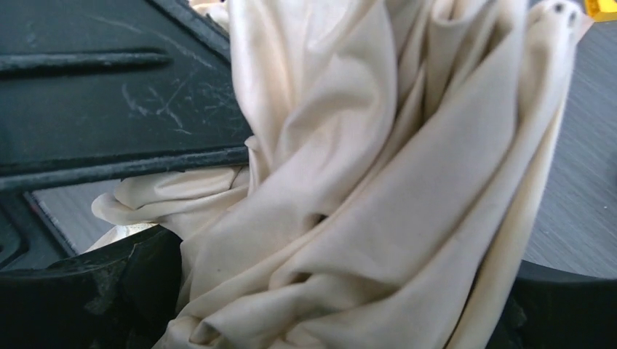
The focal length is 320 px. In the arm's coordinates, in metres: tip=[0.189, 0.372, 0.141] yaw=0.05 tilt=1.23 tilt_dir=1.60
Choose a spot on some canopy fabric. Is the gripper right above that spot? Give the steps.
Canopy fabric: pixel (354, 238)
Where the gripper would land: (303, 211)
Error right in the picture ~ 0.007 m
Error up in the picture ~ -0.025 m
Picture right, in the arm's axes = (cos(yaw), sin(yaw)) = (cos(0.05), sin(0.05)) = (0.999, 0.050)
Picture up, in the arm's axes = (-sin(yaw), cos(yaw)) = (-0.050, 0.999)
Move = error right * picture right + error up * picture up = 0.007 * (0.999, 0.050) + (-0.025) * (-0.050, 0.999) = (0.008, -0.025) m
Target = tip + move = (0.189, 0.372) + (0.008, -0.025) = (0.197, 0.347) m
Length of the move = sqrt(0.008**2 + (-0.025)**2) = 0.026 m
Lined up (within 0.02 m)? 0.026 >= 0.02, so no
